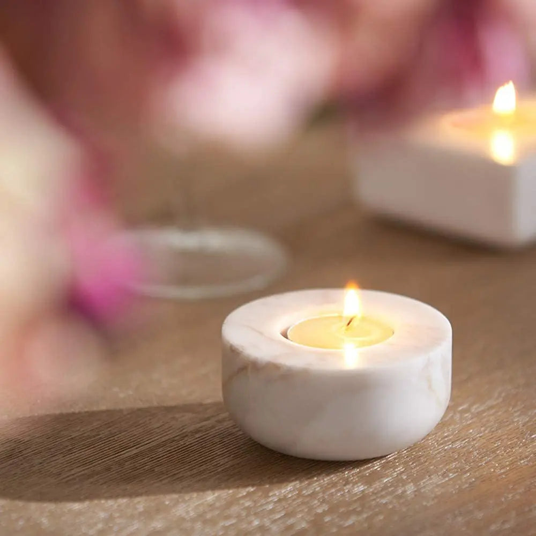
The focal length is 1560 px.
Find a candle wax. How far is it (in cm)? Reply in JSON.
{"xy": [338, 332], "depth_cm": 57.4}
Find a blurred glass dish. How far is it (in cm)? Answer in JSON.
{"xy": [205, 262], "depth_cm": 79.1}
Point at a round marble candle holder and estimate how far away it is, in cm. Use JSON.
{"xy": [336, 378], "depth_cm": 53.7}
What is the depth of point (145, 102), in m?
0.49
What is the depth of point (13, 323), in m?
0.70
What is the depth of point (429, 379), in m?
0.55
